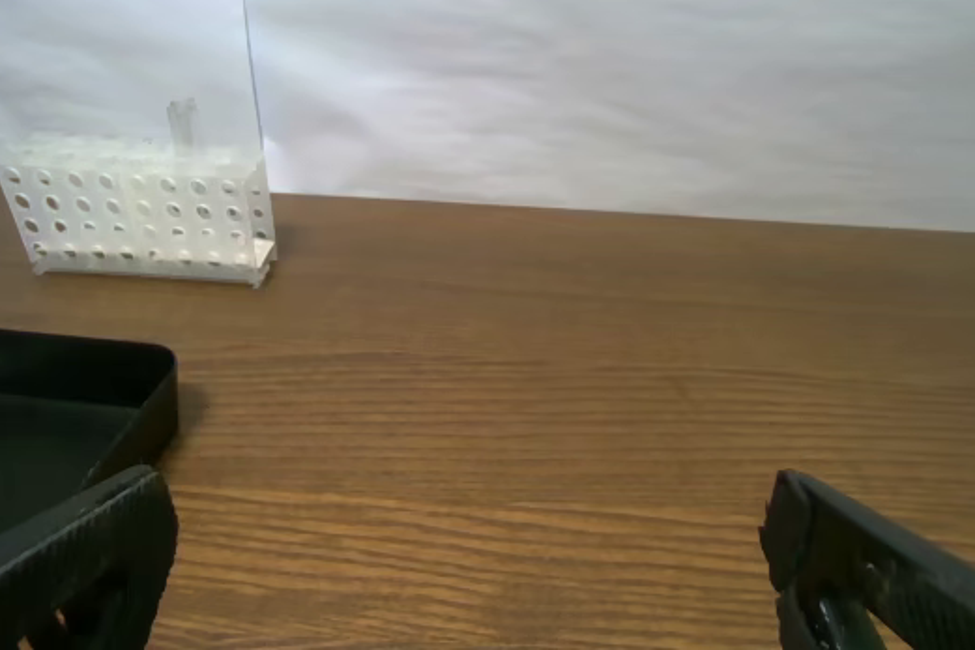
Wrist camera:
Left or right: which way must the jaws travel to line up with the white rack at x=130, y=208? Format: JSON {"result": "left"}
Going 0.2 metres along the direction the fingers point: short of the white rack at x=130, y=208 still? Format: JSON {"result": true}
